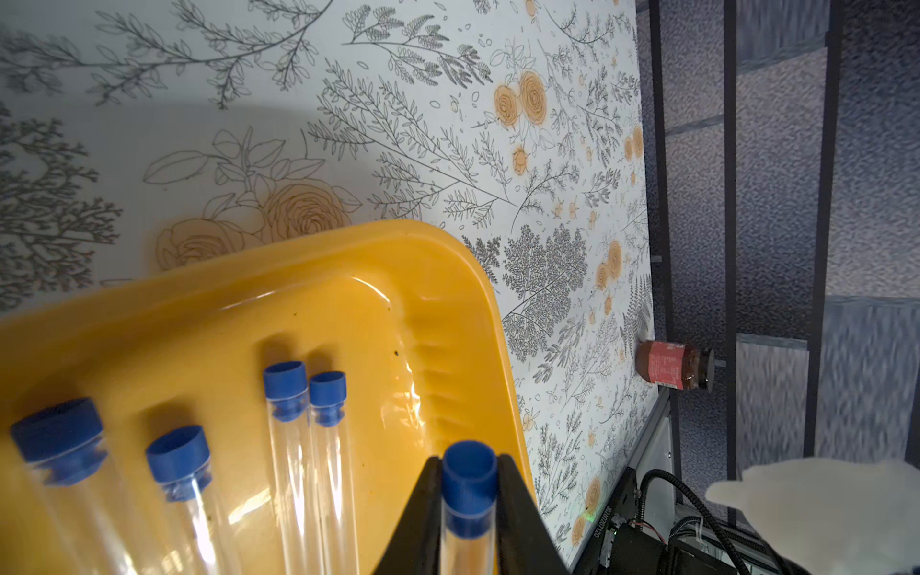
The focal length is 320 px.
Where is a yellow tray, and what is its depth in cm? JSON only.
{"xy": [372, 300], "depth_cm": 16.9}
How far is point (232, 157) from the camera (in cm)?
12.8
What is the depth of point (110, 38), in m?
0.10
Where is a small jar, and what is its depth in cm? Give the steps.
Pixel: (678, 366)
Edges: (672, 387), (676, 343)
Apparent size = sqrt((676 - 672)^2 + (387 - 343)^2) = 44 px
Actual size: about 5.5 cm
Depth = focal length * actual size / apparent size = 320 * 5.5 / 44 = 40.0 cm
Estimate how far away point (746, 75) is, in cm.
41.7
